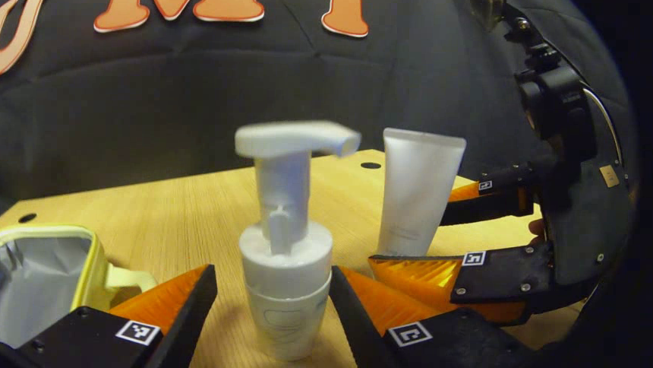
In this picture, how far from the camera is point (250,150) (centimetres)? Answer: 8.4 centimetres
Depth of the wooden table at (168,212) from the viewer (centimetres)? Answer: 36.1 centimetres
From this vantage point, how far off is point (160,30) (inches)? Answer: 12.0 inches
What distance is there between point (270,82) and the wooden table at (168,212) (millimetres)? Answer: 393 millimetres
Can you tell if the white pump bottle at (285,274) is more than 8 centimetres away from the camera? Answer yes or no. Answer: yes
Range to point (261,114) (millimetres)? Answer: 534 millimetres
